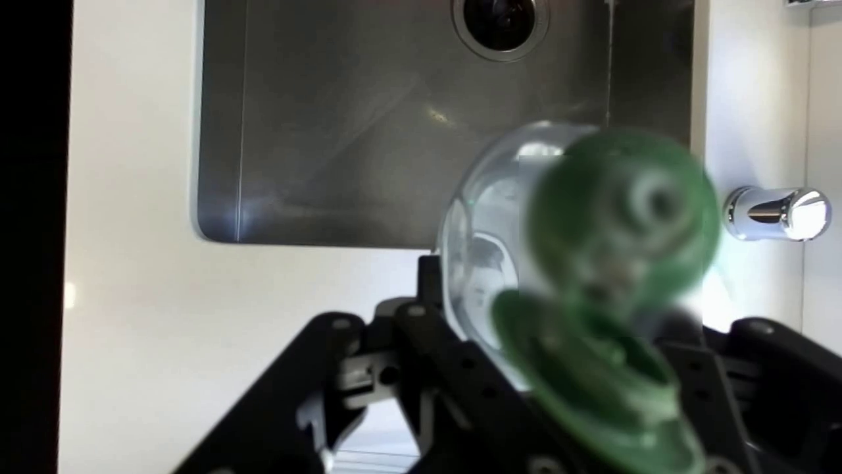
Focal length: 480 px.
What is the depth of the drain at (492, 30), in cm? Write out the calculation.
Real size: about 11.0 cm
Edge pixels: (456, 30), (546, 30)
Apparent size = 546 - 456 = 90 px
Depth = focal length * real size / apparent size = 480 * 11.0 / 90 = 58.7 cm
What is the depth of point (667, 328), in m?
0.118
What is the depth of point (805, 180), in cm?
42.7
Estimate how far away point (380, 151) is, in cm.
54.5
